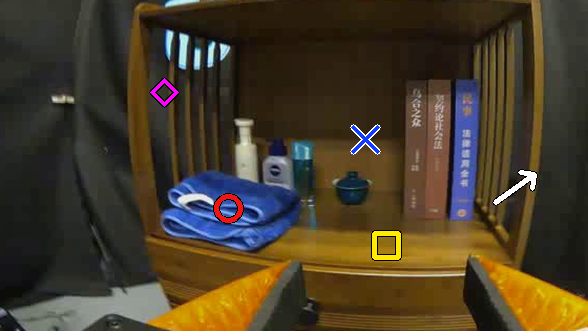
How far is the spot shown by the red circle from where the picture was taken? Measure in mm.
521 millimetres
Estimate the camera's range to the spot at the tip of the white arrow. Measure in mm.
331 millimetres
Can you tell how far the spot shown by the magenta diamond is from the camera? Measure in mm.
1096 millimetres
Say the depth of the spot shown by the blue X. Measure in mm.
742 millimetres
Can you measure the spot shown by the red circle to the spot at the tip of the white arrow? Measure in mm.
428 millimetres
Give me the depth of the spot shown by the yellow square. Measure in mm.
480 millimetres
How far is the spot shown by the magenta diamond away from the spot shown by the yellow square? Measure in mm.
938 millimetres
